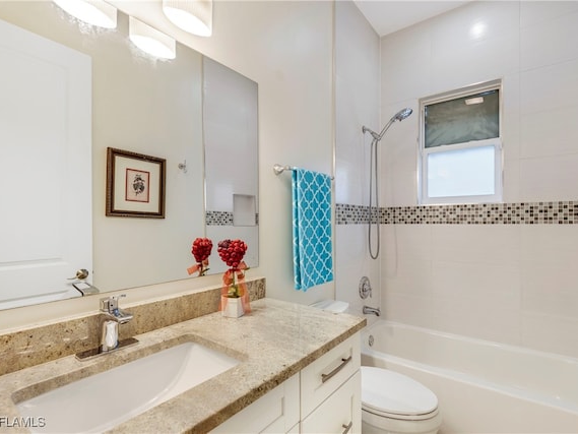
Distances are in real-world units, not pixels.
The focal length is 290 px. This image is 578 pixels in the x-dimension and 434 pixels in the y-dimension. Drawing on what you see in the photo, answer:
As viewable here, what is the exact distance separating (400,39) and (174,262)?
2.56m

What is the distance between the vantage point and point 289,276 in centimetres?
158

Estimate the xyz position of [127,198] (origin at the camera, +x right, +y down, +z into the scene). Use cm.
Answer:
(-51, -6, 94)

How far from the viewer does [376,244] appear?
2.47 m

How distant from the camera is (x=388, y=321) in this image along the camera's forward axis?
246 centimetres

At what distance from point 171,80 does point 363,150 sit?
5.28 ft

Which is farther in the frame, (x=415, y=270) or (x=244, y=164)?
(x=415, y=270)

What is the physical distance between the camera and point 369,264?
2.37 m

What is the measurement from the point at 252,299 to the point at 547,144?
2.11 m

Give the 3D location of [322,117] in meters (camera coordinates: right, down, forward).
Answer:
(0.22, -0.64, 1.86)

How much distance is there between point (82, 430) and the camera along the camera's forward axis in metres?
0.68

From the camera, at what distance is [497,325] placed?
6.60ft

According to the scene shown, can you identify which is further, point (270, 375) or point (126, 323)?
point (126, 323)

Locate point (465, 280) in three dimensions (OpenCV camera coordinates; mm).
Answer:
(1325, 472, 2139)

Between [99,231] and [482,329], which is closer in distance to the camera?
[99,231]

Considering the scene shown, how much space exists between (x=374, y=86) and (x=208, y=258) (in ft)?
6.88

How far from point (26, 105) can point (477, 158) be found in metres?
2.53

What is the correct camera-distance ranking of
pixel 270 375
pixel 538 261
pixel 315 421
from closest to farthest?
pixel 270 375 → pixel 315 421 → pixel 538 261

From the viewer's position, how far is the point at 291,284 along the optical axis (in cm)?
159

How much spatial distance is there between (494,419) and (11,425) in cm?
190

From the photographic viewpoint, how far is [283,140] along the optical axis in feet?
5.11

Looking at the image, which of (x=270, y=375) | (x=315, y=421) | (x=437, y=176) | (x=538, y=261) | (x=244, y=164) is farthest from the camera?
(x=437, y=176)

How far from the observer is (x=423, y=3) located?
2149 millimetres
